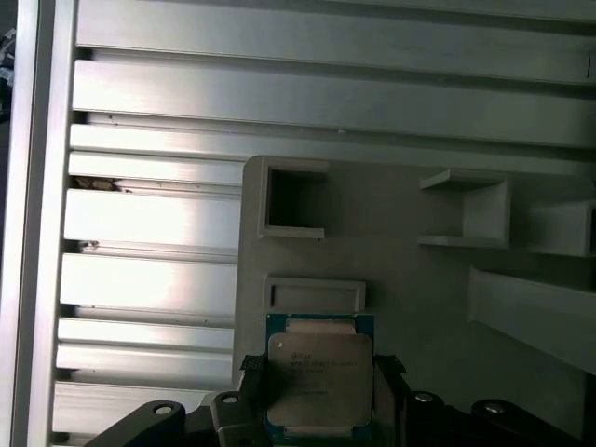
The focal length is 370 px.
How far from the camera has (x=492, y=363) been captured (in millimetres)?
224

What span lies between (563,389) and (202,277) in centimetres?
23.4

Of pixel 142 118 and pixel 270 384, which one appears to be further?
pixel 142 118

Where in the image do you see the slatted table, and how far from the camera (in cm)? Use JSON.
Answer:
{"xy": [150, 223], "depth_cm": 22.6}

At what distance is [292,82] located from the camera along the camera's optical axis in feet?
0.743

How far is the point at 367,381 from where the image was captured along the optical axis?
5.66 inches

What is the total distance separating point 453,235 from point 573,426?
0.140 meters

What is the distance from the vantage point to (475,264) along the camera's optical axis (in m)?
0.224

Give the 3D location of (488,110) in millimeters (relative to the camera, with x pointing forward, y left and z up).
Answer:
(229, -119, 74)

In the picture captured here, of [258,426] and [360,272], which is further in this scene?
[360,272]

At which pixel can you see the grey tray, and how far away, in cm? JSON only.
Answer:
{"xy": [392, 278], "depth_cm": 22.3}

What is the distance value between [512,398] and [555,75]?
0.203 meters

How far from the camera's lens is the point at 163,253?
227 mm

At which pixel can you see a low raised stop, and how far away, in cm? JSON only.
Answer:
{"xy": [315, 294], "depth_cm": 21.0}

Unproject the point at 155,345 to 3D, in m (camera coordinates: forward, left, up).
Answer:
(0.227, 0.089, -0.073)

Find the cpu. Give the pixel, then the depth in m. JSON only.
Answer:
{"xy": [318, 372], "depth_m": 0.144}

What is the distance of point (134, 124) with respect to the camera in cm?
22.8

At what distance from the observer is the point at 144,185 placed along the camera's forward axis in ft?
0.758

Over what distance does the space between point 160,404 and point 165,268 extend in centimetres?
13.3

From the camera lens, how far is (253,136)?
0.746 ft

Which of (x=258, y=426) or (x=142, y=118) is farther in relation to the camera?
(x=142, y=118)
